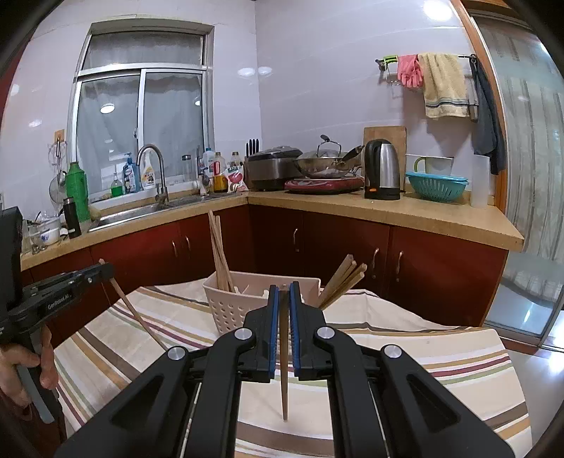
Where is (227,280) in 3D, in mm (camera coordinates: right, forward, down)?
(-102, 382, 78)

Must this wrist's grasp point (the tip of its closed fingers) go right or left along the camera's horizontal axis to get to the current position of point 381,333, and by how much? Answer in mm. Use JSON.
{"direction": "right", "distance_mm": 202}

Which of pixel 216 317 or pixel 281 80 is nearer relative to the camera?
pixel 216 317

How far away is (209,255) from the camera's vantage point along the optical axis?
3.249 feet

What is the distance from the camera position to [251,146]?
4.435 ft

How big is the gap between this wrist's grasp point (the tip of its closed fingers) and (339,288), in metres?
0.128

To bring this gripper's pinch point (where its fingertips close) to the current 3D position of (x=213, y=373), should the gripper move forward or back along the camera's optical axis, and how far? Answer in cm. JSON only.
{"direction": "back", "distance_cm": 7.6}

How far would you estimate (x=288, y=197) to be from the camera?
0.904 m

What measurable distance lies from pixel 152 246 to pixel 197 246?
215mm

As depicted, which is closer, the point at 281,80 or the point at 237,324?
the point at 237,324

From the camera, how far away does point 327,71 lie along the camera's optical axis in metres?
1.107

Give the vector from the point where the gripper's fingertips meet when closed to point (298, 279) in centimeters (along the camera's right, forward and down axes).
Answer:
(2.5, 21.8, 3.1)

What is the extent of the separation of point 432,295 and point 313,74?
1494mm

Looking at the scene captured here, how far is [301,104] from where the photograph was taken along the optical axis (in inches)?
53.00

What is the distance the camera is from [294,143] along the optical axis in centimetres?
149.8

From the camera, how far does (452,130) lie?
2.349 feet

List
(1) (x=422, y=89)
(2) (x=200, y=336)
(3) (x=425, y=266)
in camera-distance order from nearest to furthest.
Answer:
(2) (x=200, y=336)
(3) (x=425, y=266)
(1) (x=422, y=89)

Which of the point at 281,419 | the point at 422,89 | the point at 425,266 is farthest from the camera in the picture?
the point at 422,89

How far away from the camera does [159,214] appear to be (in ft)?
2.603

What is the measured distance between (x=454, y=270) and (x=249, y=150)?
1333 mm

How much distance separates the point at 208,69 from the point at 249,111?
543mm

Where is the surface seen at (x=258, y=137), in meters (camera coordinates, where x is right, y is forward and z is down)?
(-0.210, 1.722, -0.866)

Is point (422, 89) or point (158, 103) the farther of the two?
point (158, 103)

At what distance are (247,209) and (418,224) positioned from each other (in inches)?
32.19

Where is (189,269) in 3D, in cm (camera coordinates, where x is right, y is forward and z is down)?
(-42.8, 92.2, 14.6)

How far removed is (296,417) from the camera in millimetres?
233

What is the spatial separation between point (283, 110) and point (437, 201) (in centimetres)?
130.9
